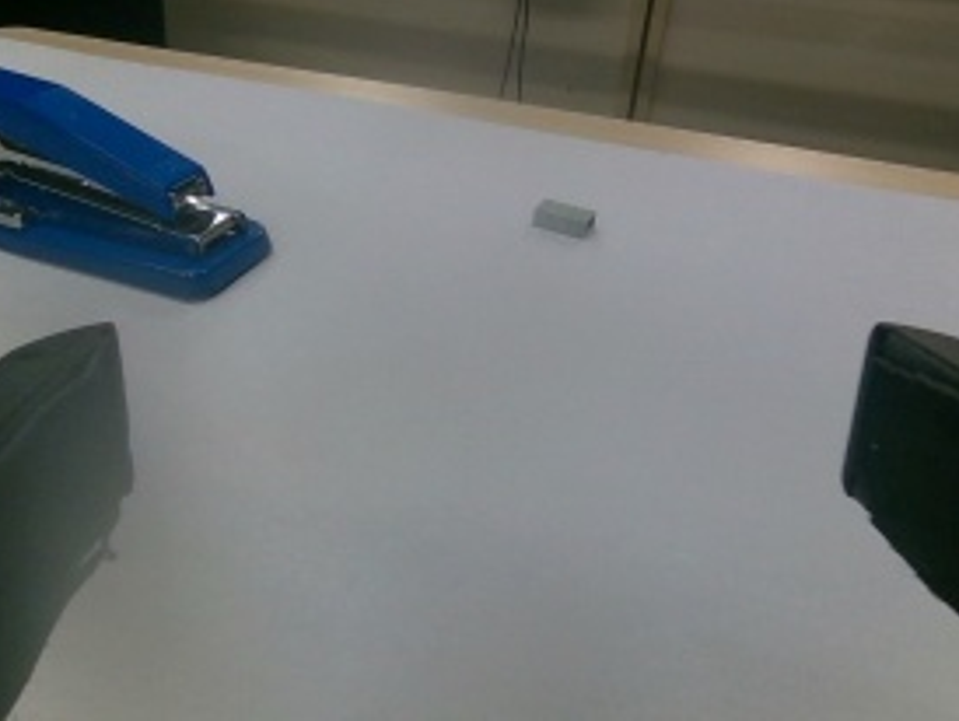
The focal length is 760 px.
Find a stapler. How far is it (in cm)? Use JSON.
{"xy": [89, 201], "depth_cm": 29.1}
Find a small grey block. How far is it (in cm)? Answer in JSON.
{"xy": [561, 218], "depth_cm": 32.1}
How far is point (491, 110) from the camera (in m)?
0.513
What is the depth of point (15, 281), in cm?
28.2
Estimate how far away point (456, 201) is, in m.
0.347
